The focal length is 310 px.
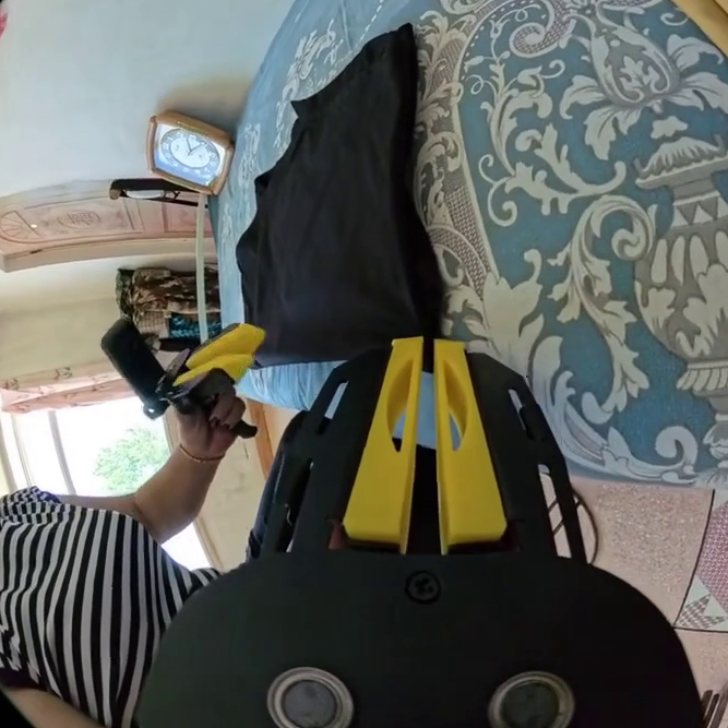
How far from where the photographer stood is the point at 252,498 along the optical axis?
3451 mm

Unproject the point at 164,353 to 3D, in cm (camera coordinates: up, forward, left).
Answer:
(9.1, 291.7, 212.4)

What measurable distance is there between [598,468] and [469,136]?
8.62 inches

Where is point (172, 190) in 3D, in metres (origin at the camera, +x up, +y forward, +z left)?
(0.853, 1.280, 1.026)

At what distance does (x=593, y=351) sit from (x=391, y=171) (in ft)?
0.64

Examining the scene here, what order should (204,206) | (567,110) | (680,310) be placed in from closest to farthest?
(680,310) → (567,110) → (204,206)

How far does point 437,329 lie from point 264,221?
0.51 meters

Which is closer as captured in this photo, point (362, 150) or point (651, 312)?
point (651, 312)

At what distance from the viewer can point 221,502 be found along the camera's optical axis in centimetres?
328.4

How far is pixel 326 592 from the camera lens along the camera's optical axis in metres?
0.05

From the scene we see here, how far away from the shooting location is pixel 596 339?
0.371 feet

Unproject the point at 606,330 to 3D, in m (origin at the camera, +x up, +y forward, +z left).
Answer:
(0.015, 0.109, -0.109)

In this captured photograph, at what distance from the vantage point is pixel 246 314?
704 millimetres

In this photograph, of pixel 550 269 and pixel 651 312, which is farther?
pixel 550 269

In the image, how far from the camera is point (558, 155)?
0.11 meters

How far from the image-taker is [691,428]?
0.252ft

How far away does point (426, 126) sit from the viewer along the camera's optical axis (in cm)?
19.1

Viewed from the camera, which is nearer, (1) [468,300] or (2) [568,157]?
(2) [568,157]

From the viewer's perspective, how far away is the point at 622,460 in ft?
0.36

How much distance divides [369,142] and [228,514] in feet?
13.23

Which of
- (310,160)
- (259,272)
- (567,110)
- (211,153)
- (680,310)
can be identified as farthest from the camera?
(211,153)

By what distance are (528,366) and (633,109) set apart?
146 millimetres

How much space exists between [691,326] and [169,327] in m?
3.06
